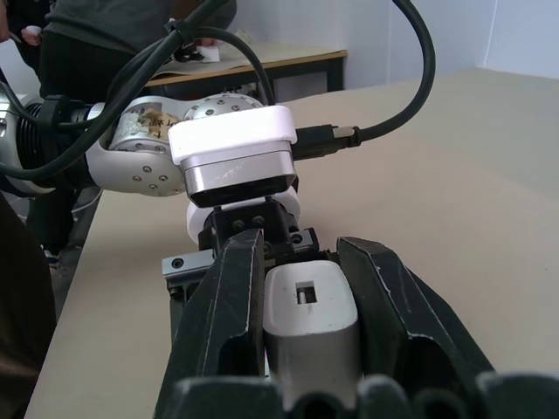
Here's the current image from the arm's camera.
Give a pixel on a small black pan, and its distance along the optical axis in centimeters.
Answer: Not in frame.
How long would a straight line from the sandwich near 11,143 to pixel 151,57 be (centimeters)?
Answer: Not in frame.
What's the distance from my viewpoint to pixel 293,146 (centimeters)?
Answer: 14.8
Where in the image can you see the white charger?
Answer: 310,319
